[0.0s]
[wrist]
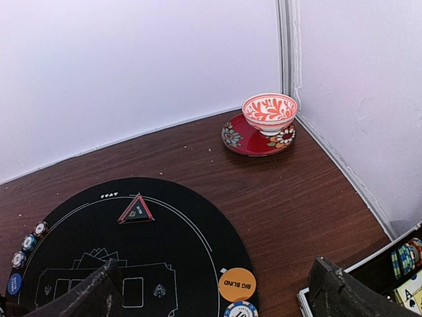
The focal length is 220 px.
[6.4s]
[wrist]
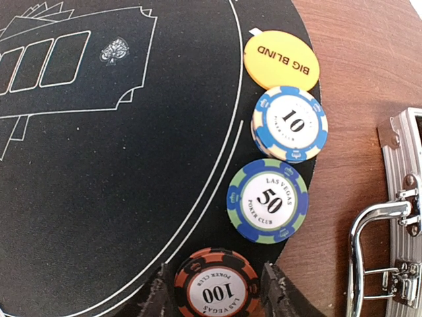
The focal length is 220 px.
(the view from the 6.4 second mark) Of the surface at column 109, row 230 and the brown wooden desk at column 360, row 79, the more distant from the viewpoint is the brown wooden desk at column 360, row 79.
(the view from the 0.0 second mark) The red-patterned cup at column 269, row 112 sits 487 mm from the camera.
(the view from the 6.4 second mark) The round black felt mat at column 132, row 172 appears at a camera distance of 110 mm.
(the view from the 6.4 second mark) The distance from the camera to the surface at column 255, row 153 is 115 mm.
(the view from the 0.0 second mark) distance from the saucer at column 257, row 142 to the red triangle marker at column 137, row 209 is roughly 271 mm
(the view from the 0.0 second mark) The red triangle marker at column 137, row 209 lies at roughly 374 mm from the camera.
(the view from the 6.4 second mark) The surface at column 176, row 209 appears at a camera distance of 107 mm.
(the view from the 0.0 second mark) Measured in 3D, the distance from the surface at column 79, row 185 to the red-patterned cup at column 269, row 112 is 471 mm.
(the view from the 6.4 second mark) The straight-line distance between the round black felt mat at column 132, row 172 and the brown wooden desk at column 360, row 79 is 162 mm.
